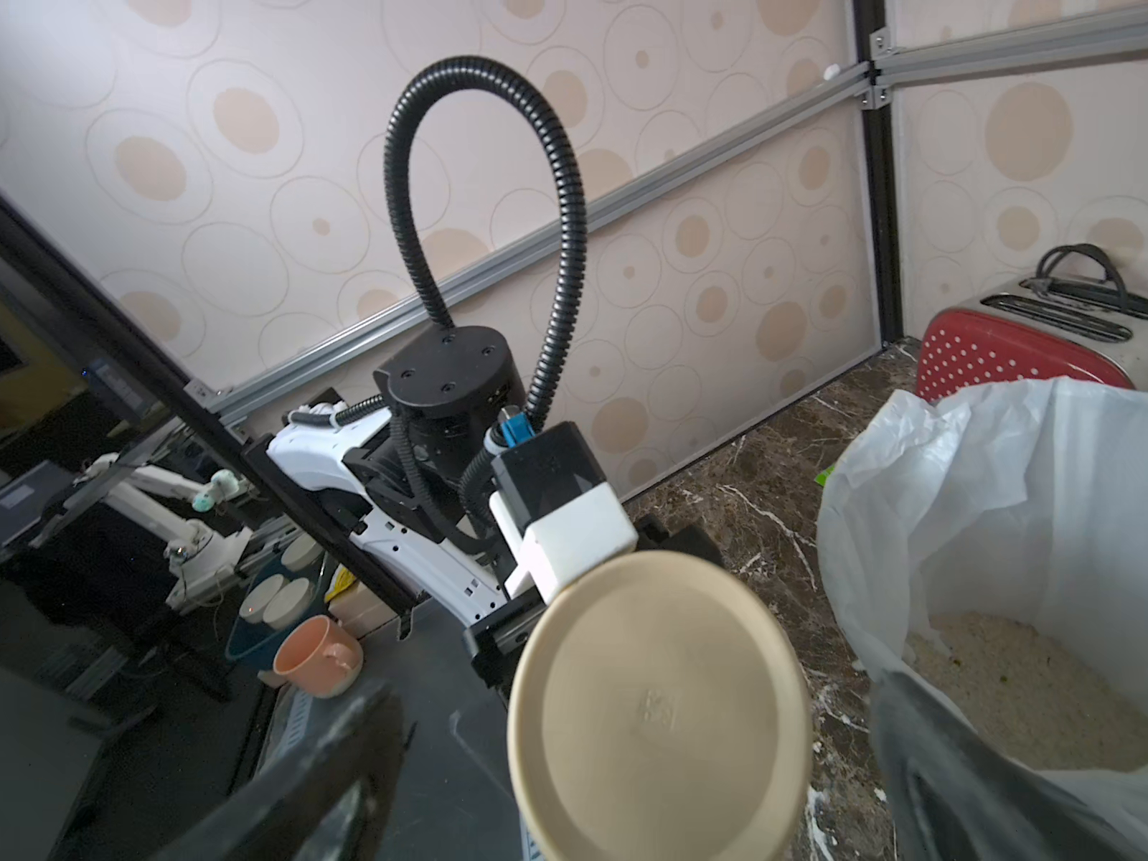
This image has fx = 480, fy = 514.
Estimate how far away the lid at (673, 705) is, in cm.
12.4
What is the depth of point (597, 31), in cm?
59.2
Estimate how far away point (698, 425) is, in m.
0.912
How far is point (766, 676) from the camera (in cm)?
12.8
